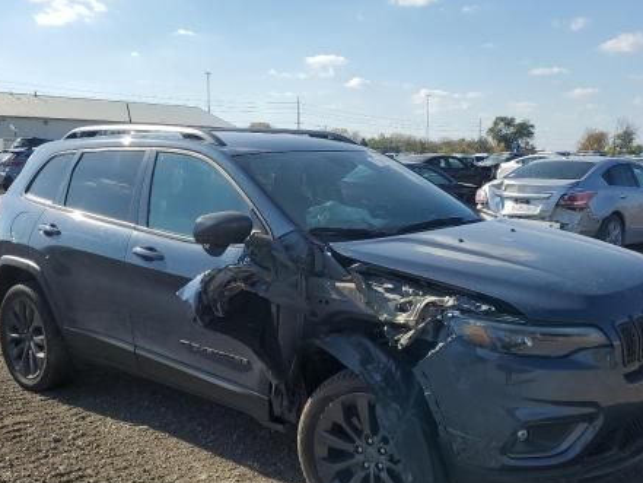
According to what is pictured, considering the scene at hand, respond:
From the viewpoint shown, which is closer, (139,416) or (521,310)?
(521,310)

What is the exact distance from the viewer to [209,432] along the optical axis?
4.33 metres

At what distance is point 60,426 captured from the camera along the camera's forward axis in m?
4.50

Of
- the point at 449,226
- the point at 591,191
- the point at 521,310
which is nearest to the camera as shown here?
the point at 521,310

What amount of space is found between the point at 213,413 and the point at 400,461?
6.18 feet

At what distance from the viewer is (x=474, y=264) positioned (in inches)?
125

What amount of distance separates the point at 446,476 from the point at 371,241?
118 cm

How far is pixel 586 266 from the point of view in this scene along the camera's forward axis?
129 inches

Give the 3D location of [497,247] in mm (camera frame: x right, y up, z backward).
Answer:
(884, -29, -3488)

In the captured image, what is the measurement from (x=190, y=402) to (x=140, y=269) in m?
1.20

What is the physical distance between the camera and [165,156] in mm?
4326

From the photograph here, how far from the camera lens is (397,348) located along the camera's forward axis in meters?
3.05

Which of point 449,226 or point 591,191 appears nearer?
point 449,226

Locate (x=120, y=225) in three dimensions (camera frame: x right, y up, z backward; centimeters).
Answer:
(-122, 10, -437)

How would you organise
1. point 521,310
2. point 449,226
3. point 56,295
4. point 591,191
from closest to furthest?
point 521,310 → point 449,226 → point 56,295 → point 591,191

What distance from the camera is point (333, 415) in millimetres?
3258

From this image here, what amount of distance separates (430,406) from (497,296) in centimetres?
54

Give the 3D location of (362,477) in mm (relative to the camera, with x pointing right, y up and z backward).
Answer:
(188, -1075, -3241)

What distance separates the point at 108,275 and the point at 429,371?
223 cm

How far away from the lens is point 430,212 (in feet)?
13.7

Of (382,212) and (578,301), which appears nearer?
(578,301)

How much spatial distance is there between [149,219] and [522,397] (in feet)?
7.94

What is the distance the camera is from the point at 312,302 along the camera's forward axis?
334cm
